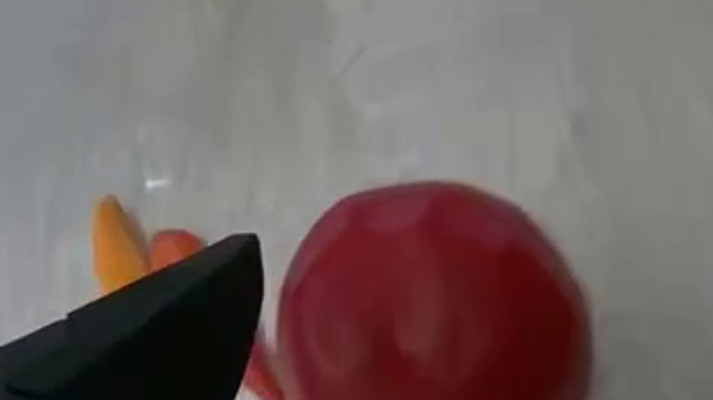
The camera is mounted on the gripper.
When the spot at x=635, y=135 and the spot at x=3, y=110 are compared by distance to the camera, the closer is the spot at x=635, y=135.
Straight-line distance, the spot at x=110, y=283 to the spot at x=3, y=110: 77 millimetres.
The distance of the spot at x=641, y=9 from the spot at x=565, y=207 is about 67 millimetres.
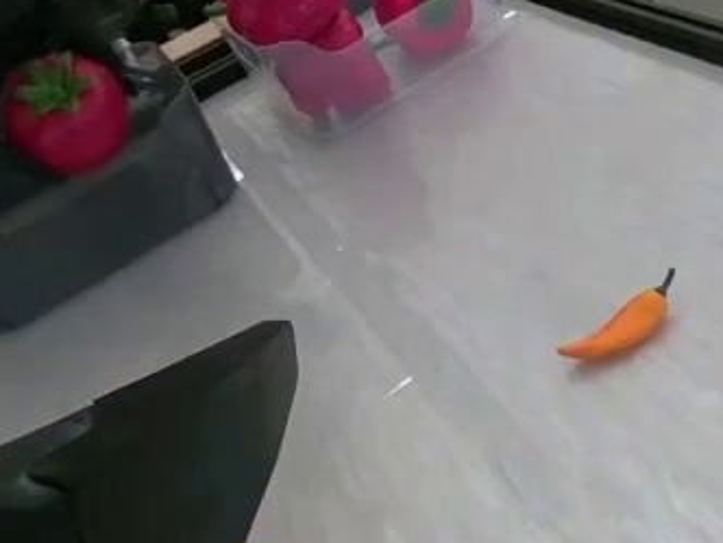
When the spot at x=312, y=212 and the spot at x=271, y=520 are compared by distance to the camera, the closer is the spot at x=271, y=520.
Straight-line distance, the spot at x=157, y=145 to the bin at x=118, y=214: 50 millimetres.
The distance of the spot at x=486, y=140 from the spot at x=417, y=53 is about 108 millimetres.
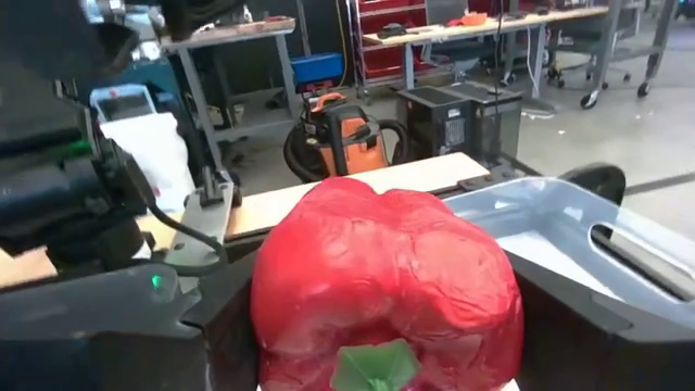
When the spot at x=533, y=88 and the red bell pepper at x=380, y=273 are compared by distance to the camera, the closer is the red bell pepper at x=380, y=273.
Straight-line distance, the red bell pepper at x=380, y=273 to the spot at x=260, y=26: 2415 millimetres.
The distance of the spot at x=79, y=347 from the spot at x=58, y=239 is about 255 millimetres.
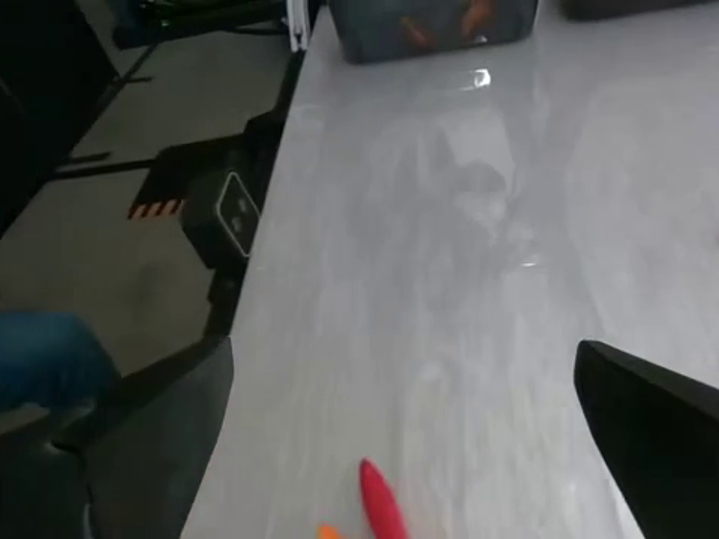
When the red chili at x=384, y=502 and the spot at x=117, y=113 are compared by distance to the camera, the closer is the red chili at x=384, y=502.
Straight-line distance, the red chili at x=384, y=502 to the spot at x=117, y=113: 2744 millimetres.
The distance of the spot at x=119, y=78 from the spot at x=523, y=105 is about 2928 millimetres.
